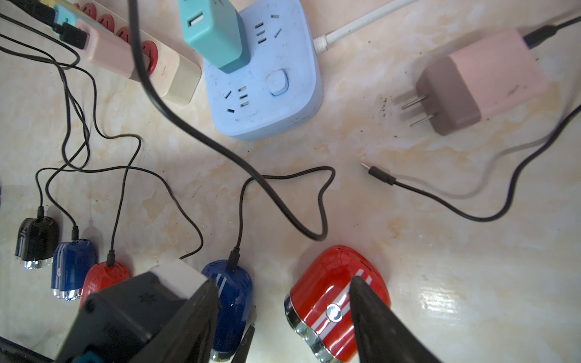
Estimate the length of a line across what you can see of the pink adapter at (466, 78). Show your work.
Actual size ≈ 4.1 cm
Edge pixels: (454, 52), (486, 119)
Apparent size = √((486 - 454)² + (119 - 52)²) = 74 px
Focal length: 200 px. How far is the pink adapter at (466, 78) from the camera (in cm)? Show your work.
Depth = focal length · actual size / apparent size = 200 · 4.1 / 74 = 11.1 cm
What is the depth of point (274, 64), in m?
0.160
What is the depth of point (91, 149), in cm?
30.2
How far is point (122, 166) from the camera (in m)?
0.271
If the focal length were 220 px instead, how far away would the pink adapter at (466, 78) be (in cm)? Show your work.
Depth = focal length · actual size / apparent size = 220 · 4.1 / 74 = 12.2 cm
